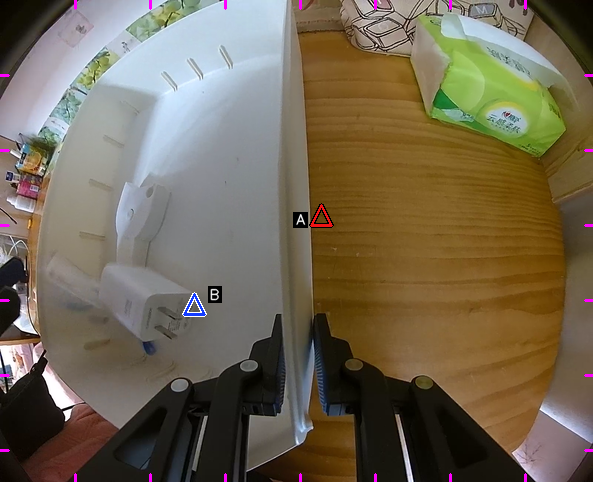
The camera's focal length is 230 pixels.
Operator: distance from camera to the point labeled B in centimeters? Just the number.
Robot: 33.6
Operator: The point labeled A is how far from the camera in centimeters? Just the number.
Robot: 33.4
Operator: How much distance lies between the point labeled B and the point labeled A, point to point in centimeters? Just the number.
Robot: 24.4
